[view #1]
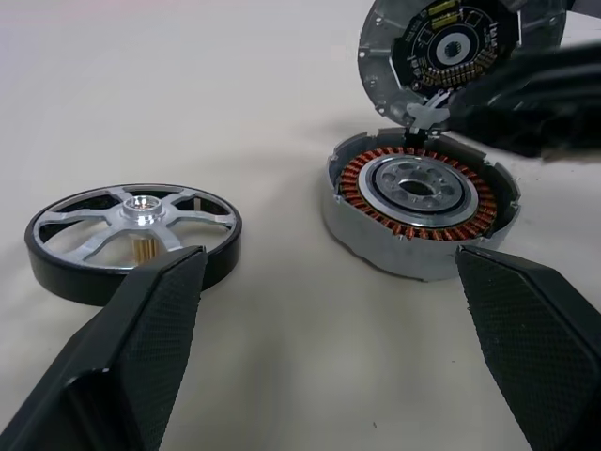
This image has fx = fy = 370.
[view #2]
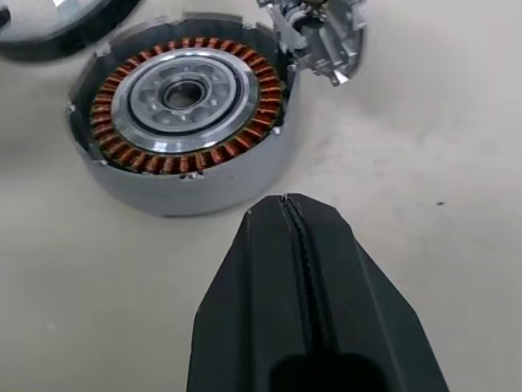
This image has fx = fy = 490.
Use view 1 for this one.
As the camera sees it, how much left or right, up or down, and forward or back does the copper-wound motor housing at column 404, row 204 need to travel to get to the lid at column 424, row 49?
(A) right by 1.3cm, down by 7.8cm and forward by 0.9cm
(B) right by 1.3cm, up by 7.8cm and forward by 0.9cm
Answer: (B)
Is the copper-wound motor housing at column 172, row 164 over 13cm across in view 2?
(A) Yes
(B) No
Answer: (B)
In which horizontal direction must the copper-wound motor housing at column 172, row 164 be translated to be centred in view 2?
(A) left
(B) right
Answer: (B)
